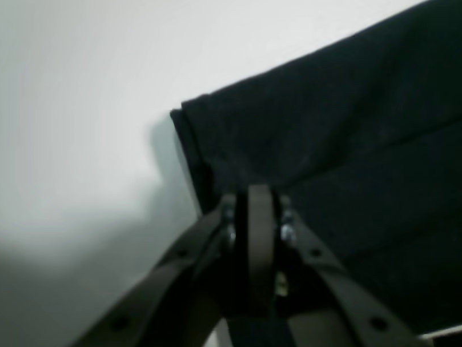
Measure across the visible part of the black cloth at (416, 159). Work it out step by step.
True size ≈ 18.4 cm
Edge pixels: (381, 22), (459, 323)
Apparent size = √((459 - 381)² + (323 - 22)²) = 311 px
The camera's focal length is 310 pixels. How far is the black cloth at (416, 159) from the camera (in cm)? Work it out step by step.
Depth = focal length × true size / apparent size = 310 × 18.4 / 311 = 18.3 cm
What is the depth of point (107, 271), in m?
0.22
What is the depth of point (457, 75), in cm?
18.2
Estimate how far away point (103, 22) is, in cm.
21.8
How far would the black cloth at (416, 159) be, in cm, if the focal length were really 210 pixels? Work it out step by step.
Depth = focal length × true size / apparent size = 210 × 18.4 / 311 = 12.4 cm
